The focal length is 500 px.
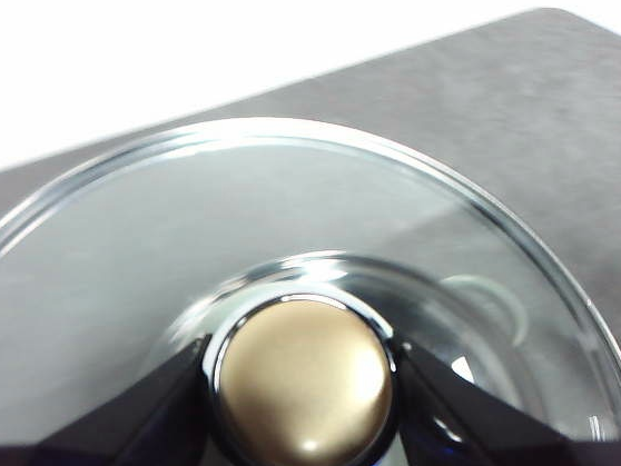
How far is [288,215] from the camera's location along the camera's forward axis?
547 millimetres

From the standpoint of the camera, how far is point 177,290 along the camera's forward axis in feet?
1.696

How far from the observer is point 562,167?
26.73 inches

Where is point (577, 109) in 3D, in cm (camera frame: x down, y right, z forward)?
(-18.5, 39.8, 77.3)

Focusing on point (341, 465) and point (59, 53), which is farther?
point (59, 53)

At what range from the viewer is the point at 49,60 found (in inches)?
23.68

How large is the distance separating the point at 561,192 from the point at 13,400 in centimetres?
64.0

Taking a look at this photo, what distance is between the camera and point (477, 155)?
2.293ft

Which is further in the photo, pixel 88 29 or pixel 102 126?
pixel 102 126

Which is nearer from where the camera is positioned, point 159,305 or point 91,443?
point 91,443

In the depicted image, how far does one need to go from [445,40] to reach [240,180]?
57.2 centimetres

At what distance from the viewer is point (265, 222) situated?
1.773 ft

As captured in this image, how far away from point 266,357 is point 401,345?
0.112 feet

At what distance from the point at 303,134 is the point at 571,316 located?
0.176 meters

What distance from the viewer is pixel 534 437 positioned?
0.080 m

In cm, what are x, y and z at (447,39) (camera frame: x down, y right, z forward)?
(-35.3, 25.0, 94.0)

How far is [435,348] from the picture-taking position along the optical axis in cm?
20.9
